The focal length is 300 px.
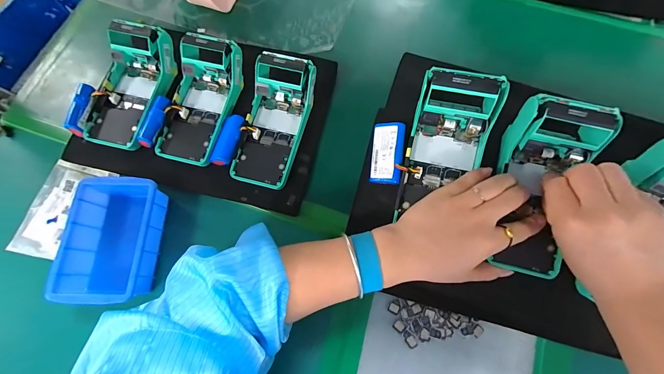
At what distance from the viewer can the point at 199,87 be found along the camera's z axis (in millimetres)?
425

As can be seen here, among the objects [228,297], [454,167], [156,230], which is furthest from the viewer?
[156,230]

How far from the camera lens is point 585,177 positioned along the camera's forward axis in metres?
0.255

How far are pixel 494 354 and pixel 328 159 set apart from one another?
315 mm

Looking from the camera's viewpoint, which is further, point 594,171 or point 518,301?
point 518,301

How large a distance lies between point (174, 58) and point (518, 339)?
587mm

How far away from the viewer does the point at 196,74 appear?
407 millimetres

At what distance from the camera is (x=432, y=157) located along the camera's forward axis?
1.074ft

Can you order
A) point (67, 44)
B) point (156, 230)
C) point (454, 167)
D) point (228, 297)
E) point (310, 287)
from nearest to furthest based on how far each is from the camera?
point (228, 297), point (310, 287), point (454, 167), point (156, 230), point (67, 44)

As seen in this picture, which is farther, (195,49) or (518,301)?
(195,49)

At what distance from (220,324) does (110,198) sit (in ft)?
0.903

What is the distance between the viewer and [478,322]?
0.360m

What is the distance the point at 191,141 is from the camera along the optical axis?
15.79 inches

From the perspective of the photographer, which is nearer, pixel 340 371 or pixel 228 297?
pixel 228 297

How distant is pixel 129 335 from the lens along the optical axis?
22.2 centimetres

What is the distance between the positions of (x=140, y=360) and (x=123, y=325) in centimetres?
4.1

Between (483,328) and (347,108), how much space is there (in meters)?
0.342

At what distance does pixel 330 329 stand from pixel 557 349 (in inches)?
10.64

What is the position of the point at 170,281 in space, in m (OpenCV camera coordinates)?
(-0.142, 0.083, 0.262)

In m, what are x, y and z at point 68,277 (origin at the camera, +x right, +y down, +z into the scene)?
(-0.308, 0.106, 0.347)

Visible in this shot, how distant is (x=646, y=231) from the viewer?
0.750 feet

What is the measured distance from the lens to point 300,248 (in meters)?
0.282

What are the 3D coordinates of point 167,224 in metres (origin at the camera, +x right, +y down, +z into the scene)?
(-0.220, 0.050, 0.397)
